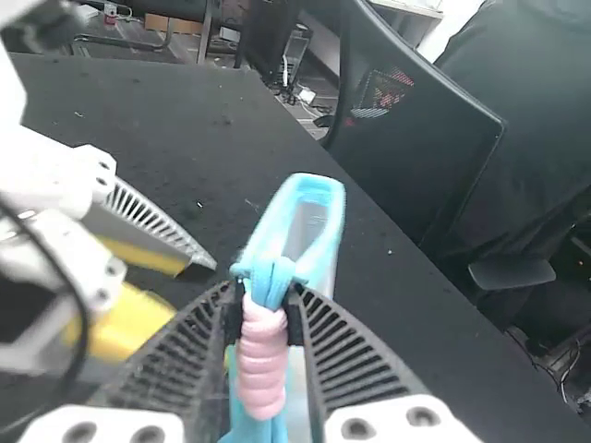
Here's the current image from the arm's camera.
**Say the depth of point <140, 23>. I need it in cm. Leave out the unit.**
208.5

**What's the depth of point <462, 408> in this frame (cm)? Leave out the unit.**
38.7

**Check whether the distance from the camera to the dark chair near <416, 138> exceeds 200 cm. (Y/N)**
N.

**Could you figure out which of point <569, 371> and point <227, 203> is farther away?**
point <569, 371>

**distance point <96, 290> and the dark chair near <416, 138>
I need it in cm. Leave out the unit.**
63.3

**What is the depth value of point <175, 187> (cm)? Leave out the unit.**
47.0

